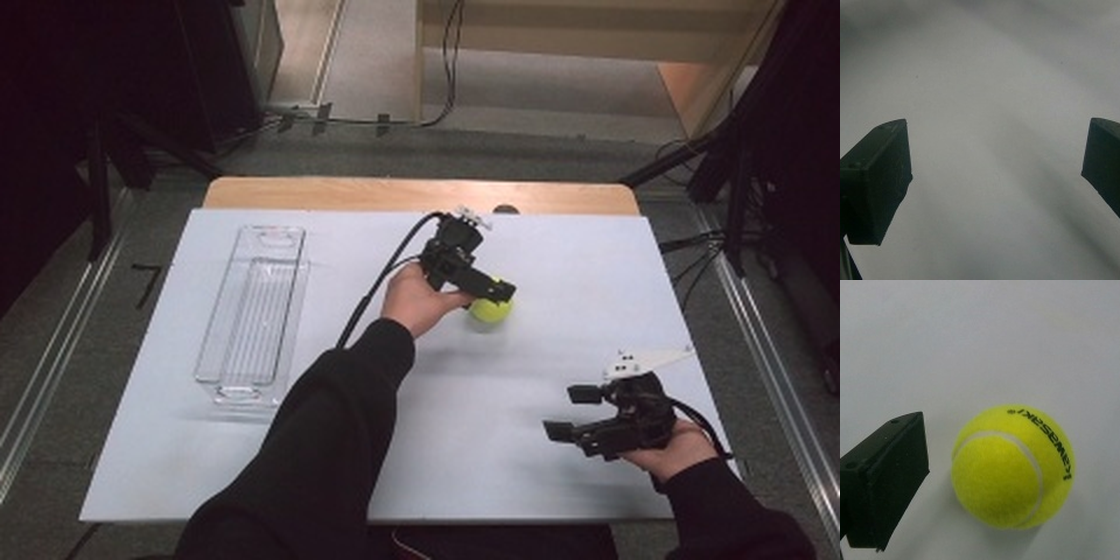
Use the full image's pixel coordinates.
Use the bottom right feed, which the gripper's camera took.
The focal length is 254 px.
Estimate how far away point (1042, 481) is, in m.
0.112
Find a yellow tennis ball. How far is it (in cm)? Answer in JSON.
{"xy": [1014, 467], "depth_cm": 11.0}
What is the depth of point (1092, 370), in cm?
23.2
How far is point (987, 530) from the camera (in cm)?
15.6
